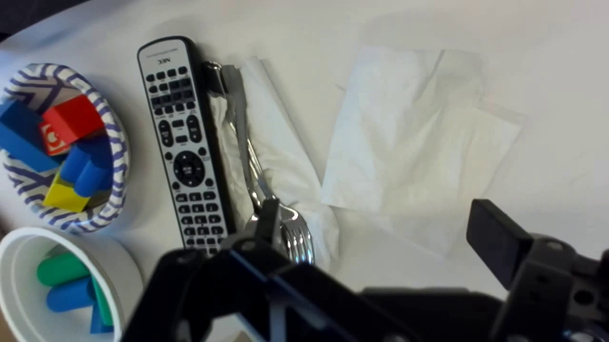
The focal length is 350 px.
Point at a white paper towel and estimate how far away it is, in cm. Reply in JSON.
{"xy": [419, 146], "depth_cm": 23.3}
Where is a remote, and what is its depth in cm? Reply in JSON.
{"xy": [168, 57], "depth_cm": 25.7}
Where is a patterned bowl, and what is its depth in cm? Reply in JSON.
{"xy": [45, 83], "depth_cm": 29.9}
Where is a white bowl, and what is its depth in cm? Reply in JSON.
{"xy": [39, 324], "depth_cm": 34.9}
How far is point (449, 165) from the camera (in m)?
0.23
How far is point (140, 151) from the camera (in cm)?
31.2
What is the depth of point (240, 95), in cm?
25.9
